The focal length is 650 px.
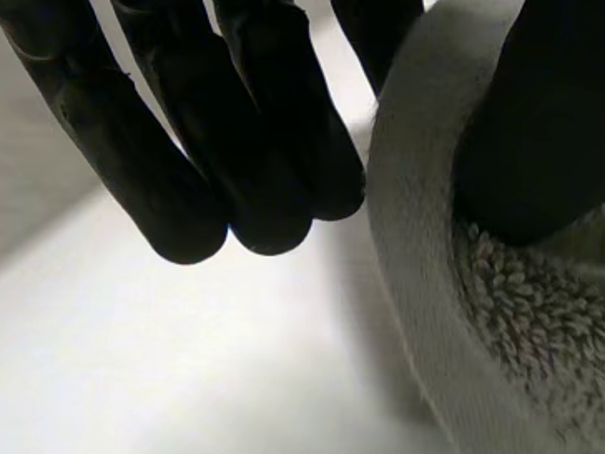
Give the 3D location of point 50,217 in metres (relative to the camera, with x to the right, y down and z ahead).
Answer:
(-0.261, -0.010, 0.695)

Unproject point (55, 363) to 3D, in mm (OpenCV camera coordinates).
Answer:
(-158, 88, 424)

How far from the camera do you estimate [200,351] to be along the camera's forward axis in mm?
358

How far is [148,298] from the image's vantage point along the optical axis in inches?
17.12

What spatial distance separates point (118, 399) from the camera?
0.36m

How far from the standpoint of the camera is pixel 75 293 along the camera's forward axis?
50.4 cm

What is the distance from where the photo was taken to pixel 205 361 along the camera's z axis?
0.35 meters

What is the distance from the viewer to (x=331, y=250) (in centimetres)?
37.5

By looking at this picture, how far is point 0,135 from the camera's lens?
2.158 ft

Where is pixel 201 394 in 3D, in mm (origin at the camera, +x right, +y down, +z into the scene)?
(-50, 85, 327)

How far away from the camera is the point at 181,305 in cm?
40.8

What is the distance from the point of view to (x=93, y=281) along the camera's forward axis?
0.50m
